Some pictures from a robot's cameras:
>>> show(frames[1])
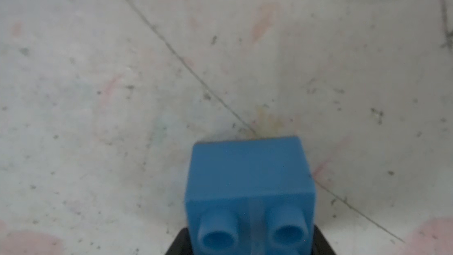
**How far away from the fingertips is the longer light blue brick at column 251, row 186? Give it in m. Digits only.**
0.038

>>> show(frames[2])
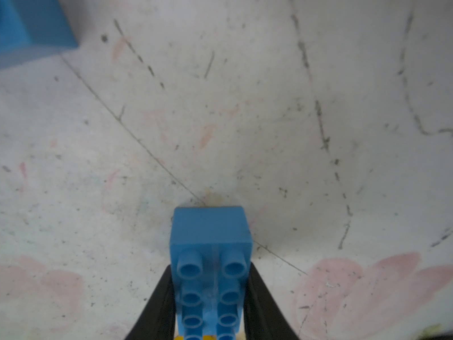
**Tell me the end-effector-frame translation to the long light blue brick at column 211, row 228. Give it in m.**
0.001 to the right, 0.033 up and 0.005 back

